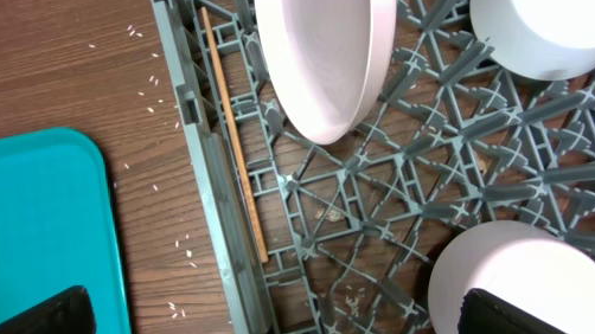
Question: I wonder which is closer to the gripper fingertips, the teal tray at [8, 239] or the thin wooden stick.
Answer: The thin wooden stick

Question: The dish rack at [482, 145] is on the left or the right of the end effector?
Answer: Right

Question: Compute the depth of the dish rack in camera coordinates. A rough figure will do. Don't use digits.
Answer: Thirteen inches

